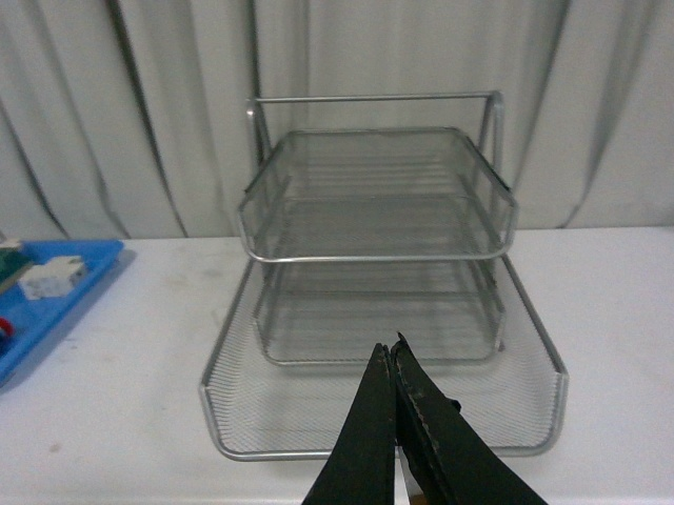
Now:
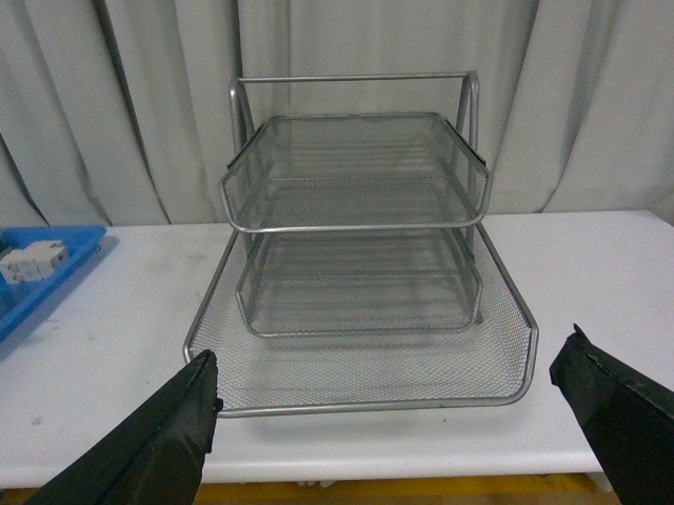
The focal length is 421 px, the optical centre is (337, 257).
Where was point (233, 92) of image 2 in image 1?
[250, 112]
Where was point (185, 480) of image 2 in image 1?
on the gripper
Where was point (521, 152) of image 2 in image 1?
[545, 167]
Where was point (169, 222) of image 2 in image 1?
[185, 235]
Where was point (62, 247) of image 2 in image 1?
[81, 263]
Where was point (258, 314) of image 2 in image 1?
[275, 339]
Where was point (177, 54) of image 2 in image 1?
[194, 70]
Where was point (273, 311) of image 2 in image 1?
[289, 333]
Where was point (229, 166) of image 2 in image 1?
[246, 191]
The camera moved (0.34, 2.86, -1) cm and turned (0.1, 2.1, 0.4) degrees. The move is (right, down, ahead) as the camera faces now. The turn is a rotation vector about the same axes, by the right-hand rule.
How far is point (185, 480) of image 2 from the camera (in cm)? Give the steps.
In image 1: it moves with the camera, so can't triangulate
Estimated depth ≈ 8.3 cm
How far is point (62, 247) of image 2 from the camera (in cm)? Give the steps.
In image 1: (81, 263)
Lens distortion: small
With the camera's turn undone = (81, 263) rotated by (-0.1, -2.1, -0.4) degrees = (59, 266)
Disparity in y = 266 - 247 = 19 px
Pixels from centre = 266 - 257 = 9 px
Depth = (focal length × move down - pixels from centre × move ahead) / disparity = (421 × 2.86 - 9 × (-1)) / 19 = (1204.06 - (-9)) / 19 = 1213.06 / 19 = 63.8 cm
